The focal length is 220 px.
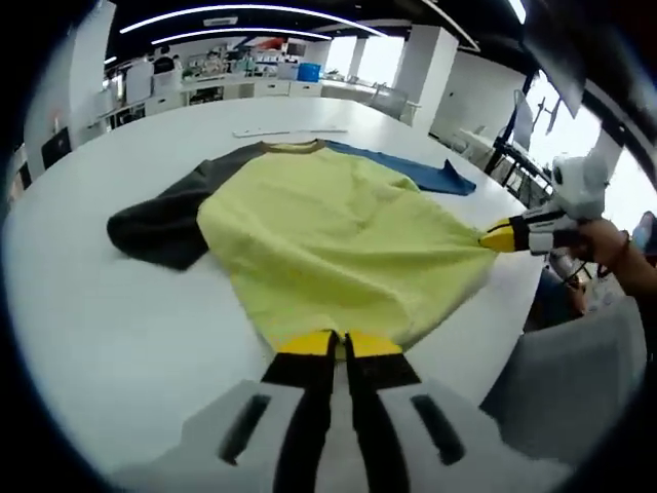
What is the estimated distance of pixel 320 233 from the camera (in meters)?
0.225

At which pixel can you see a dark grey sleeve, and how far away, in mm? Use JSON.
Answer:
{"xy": [164, 221], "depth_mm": 184}

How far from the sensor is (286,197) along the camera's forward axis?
25.8 cm

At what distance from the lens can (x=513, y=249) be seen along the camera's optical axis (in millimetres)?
191

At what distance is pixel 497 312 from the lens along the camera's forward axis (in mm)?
194

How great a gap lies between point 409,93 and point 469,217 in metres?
4.313

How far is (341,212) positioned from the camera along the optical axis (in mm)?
259

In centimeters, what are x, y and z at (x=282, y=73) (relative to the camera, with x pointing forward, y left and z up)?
(210.7, 70.7, 219.3)

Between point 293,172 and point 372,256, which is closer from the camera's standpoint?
point 372,256

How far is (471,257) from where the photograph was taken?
217 millimetres

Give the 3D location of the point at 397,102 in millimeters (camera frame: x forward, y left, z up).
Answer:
(2343, -793, 1855)

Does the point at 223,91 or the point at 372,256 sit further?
the point at 223,91

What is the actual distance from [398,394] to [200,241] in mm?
210

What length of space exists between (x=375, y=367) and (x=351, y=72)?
6320mm

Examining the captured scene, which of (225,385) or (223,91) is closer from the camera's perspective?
(225,385)

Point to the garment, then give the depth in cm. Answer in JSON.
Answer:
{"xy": [339, 242], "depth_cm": 21.9}

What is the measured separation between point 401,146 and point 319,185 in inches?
14.93

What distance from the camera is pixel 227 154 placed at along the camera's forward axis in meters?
0.329

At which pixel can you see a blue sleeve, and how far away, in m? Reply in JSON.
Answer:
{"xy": [425, 169], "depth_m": 0.443}

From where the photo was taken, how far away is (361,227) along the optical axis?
0.246 m
